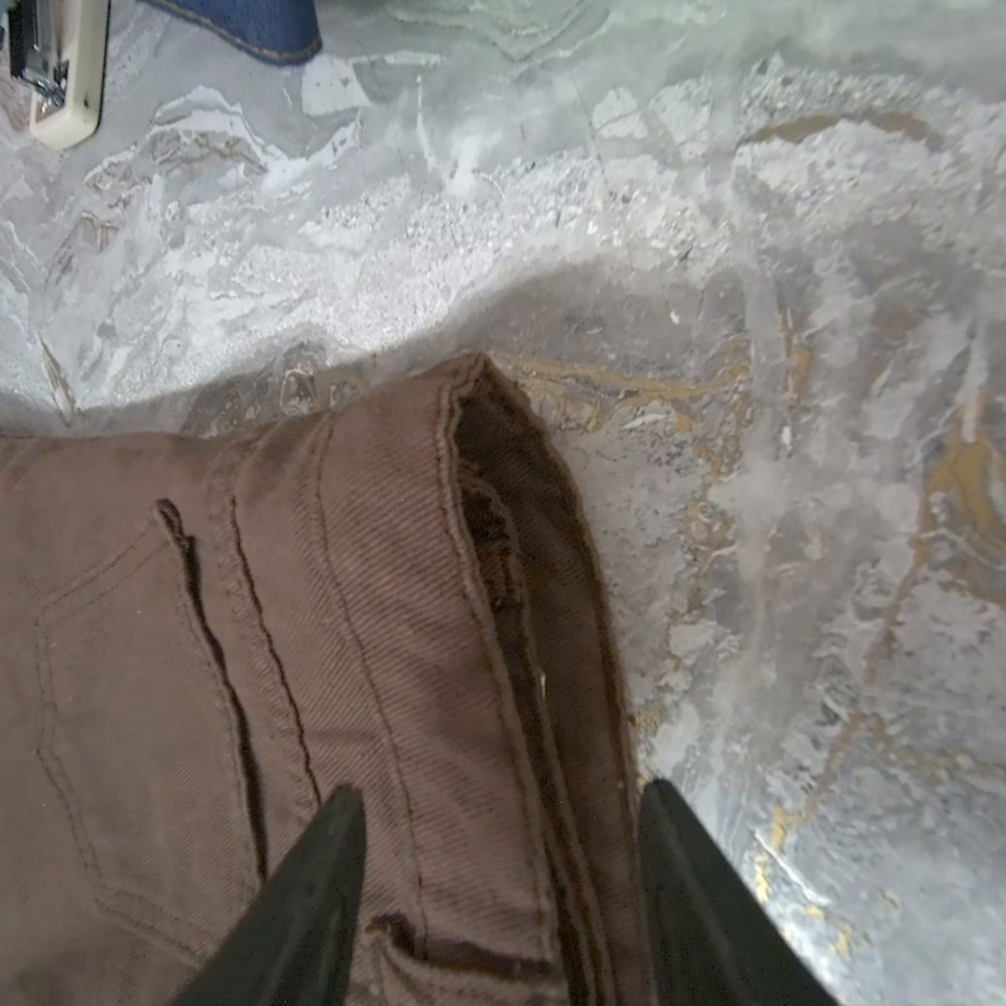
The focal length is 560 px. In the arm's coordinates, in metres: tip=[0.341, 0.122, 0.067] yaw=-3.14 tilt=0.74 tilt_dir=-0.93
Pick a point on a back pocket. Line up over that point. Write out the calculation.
Back pocket: pixel (140, 749)
Where the gripper would land: (548, 765)
Error right in the picture ≈ -0.154 m
Error up in the picture ≈ -0.022 m (measured in the arm's xy plane; from this camera angle, the point appears above the landing spot)
Picture right, in the arm's axes = (cos(yaw), sin(yaw)) = (cos(-3.14), sin(-3.14)) = (-1.000, -0.002)
Picture up, in the arm's axes = (-sin(yaw), cos(yaw)) = (0.002, -1.000)
Move = error right × picture right + error up × picture up = -0.154 × (-1.000, -0.002) + (-0.022) × (0.002, -1.000) = (0.154, 0.022) m
Target = tip + move = (0.341, 0.122) + (0.154, 0.022) = (0.495, 0.144) m
Length of the move = √(0.154² + 0.022²) = 0.156 m
Lined up before the move (within 0.02 m)? 0.156 ≥ 0.02, so no
